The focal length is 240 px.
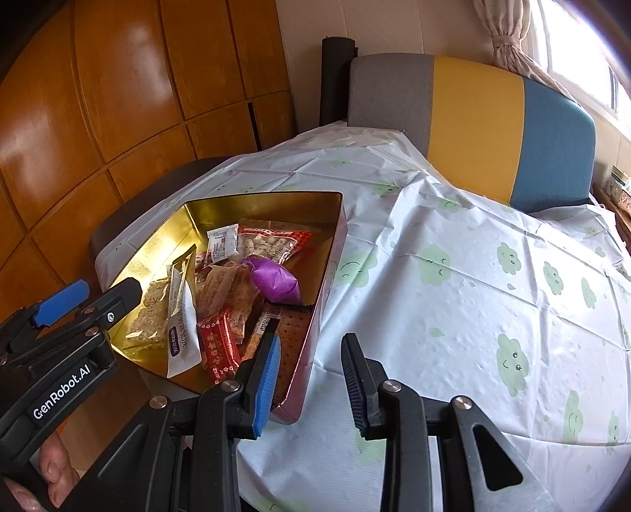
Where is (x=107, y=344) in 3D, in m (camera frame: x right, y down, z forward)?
(-0.083, 0.029, 0.070)

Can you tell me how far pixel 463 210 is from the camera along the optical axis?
32.5 centimetres

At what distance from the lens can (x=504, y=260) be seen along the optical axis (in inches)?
10.09

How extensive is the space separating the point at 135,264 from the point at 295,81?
4.710 feet

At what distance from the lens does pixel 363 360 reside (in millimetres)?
94

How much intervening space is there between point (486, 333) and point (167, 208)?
650mm

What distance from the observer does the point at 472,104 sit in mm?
566

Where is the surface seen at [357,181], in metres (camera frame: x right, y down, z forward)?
(0.090, -0.177, 0.429)

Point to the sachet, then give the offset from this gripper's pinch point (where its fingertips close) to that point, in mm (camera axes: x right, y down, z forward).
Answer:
(183, 315), offset (-117, 1, 71)

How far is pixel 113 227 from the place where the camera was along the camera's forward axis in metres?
0.523

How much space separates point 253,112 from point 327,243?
3.710 feet

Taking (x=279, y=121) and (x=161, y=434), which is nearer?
(x=161, y=434)

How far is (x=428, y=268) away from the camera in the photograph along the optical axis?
25.9 cm

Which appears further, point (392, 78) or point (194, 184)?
point (392, 78)

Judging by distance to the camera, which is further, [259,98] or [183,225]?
[259,98]

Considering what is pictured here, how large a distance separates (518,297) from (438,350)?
5.69 inches

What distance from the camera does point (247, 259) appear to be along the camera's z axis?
223mm

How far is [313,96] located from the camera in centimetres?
115.4

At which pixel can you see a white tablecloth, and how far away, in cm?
(454, 299), 22.6 cm
